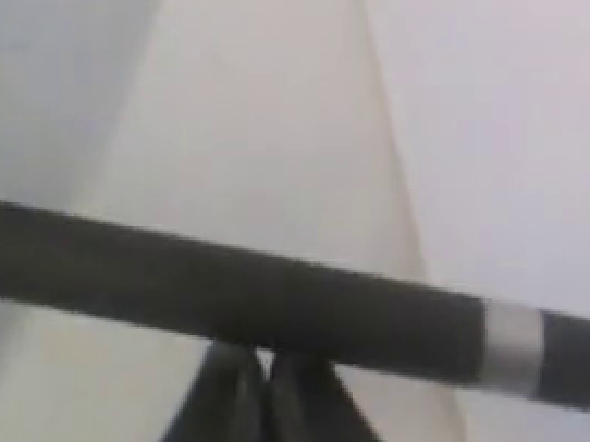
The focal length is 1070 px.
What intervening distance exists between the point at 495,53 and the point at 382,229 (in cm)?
2.9

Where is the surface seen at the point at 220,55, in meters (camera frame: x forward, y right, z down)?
(0.148, -0.010, -0.023)

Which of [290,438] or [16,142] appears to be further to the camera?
[16,142]

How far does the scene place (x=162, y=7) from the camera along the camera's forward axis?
0.484 ft

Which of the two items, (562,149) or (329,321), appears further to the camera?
(562,149)

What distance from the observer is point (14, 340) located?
0.506ft

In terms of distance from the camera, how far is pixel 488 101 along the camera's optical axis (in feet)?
0.485

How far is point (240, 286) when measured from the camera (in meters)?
0.108

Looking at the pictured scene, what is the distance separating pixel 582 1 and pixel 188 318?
74 millimetres

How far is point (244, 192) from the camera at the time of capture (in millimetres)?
150

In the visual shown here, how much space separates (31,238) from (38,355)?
0.162ft

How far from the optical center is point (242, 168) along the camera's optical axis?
5.91 inches

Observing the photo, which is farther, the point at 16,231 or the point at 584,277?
the point at 584,277

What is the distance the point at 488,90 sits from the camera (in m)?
0.148

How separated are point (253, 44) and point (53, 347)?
0.052 m

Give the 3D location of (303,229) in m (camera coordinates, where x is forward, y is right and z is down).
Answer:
(0.151, 0.001, 0.001)

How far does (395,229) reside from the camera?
0.494 feet

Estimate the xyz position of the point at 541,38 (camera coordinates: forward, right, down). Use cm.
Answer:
(14.7, 3.3, -2.5)

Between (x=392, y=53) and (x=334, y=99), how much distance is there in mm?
10

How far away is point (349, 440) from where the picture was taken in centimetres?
9.5

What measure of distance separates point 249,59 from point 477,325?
0.187 ft
